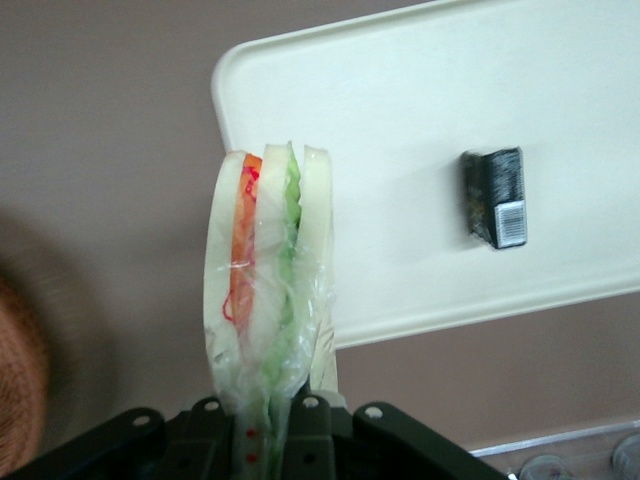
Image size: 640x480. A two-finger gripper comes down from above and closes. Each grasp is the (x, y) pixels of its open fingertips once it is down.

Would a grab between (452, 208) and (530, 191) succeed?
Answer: Yes

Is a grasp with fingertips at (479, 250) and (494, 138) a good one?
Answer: Yes

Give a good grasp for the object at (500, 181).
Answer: [[452, 221], [530, 173]]

